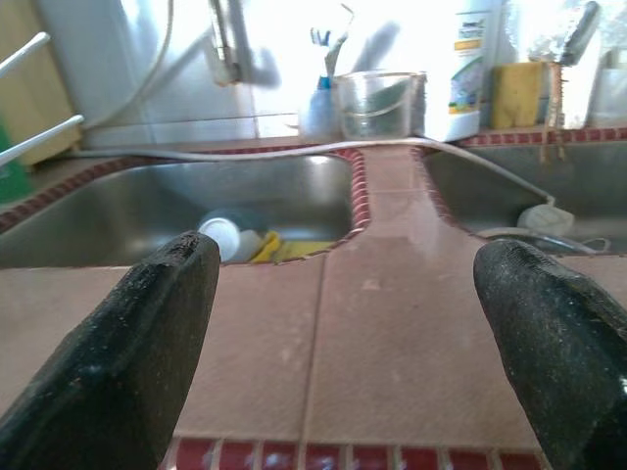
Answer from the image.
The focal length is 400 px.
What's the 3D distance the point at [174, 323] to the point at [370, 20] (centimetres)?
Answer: 60.1
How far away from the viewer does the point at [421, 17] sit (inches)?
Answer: 22.1
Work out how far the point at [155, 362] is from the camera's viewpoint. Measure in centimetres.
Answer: 6.4
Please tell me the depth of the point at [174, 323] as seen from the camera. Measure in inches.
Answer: 2.9
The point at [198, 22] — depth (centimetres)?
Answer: 58.9
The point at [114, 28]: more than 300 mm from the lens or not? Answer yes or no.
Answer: Yes
